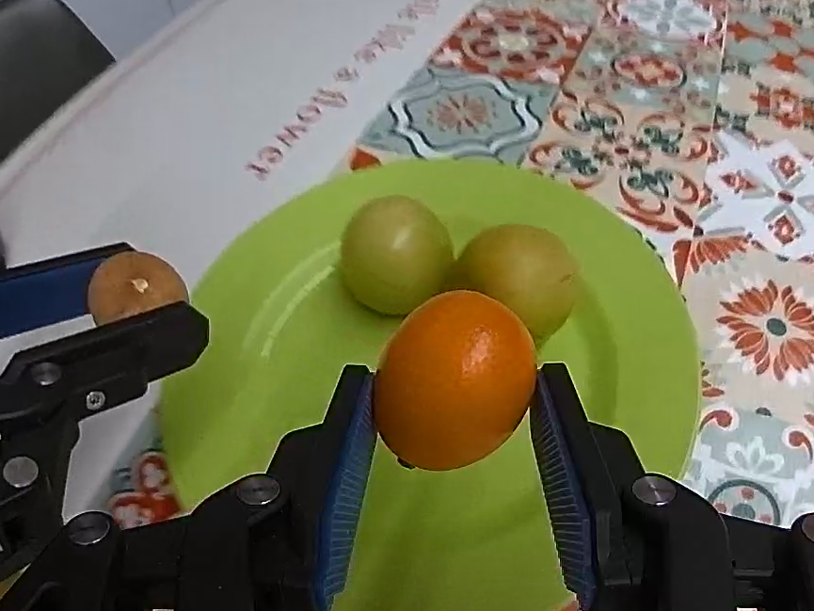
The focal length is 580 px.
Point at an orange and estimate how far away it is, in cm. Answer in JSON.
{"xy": [453, 390], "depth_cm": 10.2}
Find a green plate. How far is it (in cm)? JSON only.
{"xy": [453, 559], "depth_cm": 17.1}
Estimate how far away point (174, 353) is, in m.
0.128
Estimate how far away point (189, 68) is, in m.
0.429
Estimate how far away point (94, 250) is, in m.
0.141
